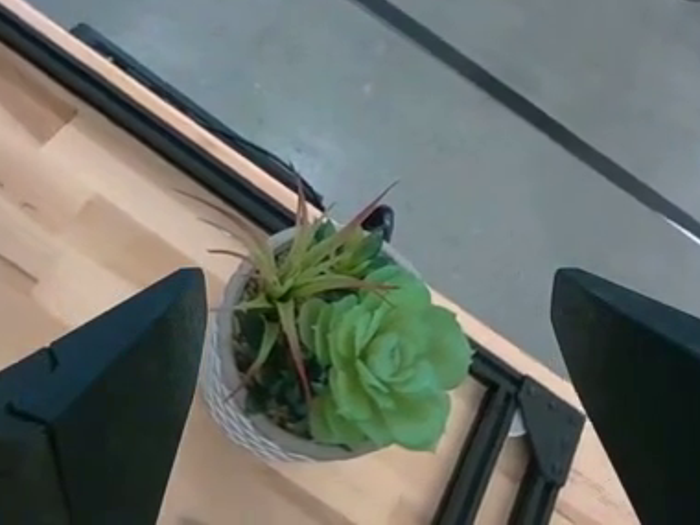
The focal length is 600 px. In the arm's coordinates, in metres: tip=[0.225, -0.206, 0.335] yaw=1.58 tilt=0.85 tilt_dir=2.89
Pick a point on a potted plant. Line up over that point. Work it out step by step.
Potted plant: pixel (336, 358)
Going straight down, the gripper lands at: (229, 414)
Error right in the image ≈ 0.044 m
Error up in the image ≈ 0.024 m
Image right, in the arm's axes = (cos(yaw), sin(yaw)) = (cos(1.58), sin(1.58)) = (-0.009, 1.000)
Image up, in the arm's axes = (-sin(yaw), cos(yaw)) = (-1.000, -0.009)
Move = error right · image right + error up · image up = 0.044 · (-0.009, 1.000) + 0.024 · (-1.000, -0.009) = (-0.024, 0.044) m
Target = tip + move = (0.225, -0.206) + (-0.024, 0.044) = (0.201, -0.162) m
Distance to move = √((-0.024)² + 0.044²) = 0.050 m
Lined up already (within 0.02 m)? 0.050 ≥ 0.02, so no
